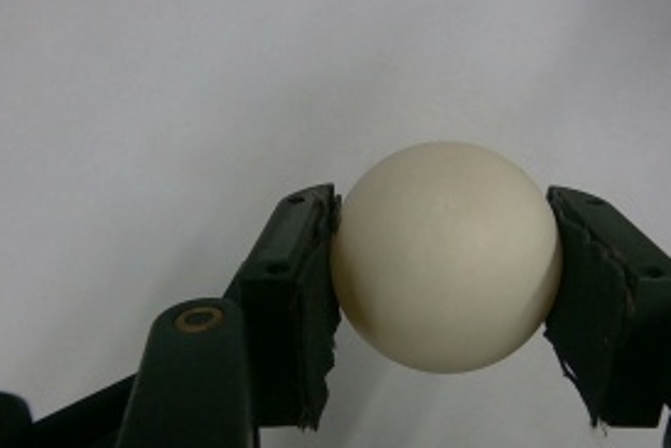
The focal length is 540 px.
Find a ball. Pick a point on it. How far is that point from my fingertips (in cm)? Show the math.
Where the fingertips would meet: at (436, 247), depth ≈ 11.4 cm
Ball: at (446, 242), depth ≈ 7.2 cm
Ahead = object depth − fingertip depth = 7.2 − 11.4 = -4.2 cm
Right of the fingertips ≈ -0.2 cm
Down from the fingertips ≈ -0.3 cm
Straight-line distance = √(ahead² + right² + down²) = √((-4.2)² + (-0.2)² + (-0.3)²) = 4.2 cm
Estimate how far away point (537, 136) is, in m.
0.197
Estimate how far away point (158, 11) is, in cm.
20.6
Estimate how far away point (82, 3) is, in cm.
20.6
